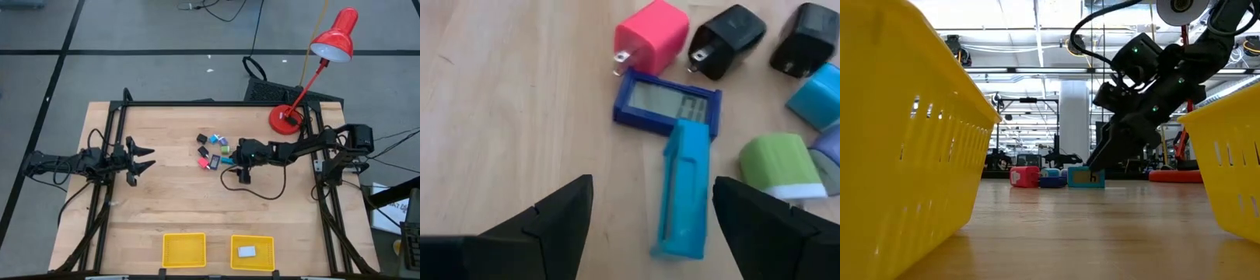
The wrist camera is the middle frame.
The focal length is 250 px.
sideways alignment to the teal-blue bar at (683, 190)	right by 14 mm
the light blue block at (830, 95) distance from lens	148 mm
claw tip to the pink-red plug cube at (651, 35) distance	91 mm
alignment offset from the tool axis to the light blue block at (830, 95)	right by 108 mm and up by 30 mm
